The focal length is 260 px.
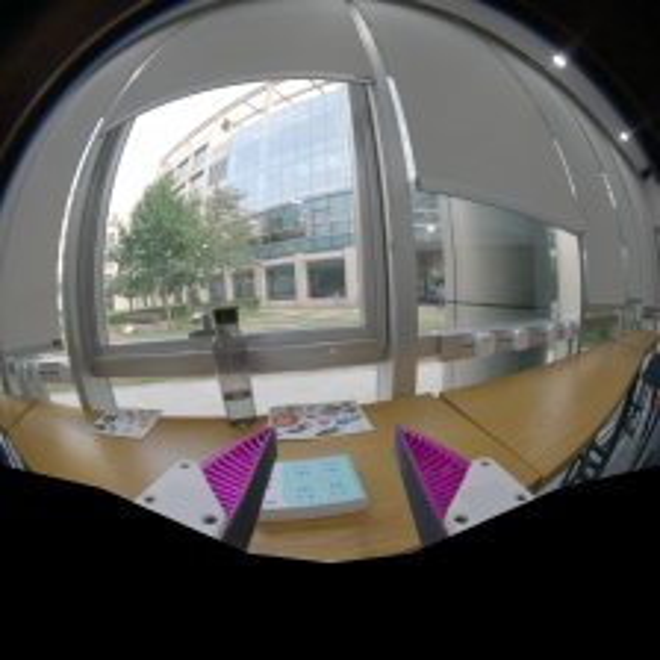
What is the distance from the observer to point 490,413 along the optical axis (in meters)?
0.470

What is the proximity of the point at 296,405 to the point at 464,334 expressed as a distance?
0.510m

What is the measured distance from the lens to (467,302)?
131.3cm

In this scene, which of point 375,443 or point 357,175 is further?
point 357,175

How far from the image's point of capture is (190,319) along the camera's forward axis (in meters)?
0.608

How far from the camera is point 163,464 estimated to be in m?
0.342

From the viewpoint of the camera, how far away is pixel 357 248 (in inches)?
25.18

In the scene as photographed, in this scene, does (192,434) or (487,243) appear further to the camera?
(487,243)

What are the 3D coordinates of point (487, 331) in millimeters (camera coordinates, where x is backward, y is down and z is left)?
(-691, 7, -485)

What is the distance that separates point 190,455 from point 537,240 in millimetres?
1716

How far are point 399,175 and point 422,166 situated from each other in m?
0.072

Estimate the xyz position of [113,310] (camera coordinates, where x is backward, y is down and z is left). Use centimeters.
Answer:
(-56.1, -5.5, 65.3)

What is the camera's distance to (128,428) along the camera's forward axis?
0.428 metres

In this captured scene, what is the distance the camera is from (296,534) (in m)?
0.235

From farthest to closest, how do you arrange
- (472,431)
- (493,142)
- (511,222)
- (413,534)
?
(511,222) > (493,142) > (472,431) > (413,534)

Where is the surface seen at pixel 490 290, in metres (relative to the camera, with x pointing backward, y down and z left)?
(-1.203, -0.213, -0.874)

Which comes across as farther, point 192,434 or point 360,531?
point 192,434

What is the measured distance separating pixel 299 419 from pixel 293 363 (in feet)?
0.465

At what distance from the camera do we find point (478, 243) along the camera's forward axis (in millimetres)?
1158

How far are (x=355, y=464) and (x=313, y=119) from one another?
33.31 inches

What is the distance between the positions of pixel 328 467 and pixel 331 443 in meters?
0.110

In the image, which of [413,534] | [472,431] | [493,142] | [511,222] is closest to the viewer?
[413,534]

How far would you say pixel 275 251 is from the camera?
615 millimetres
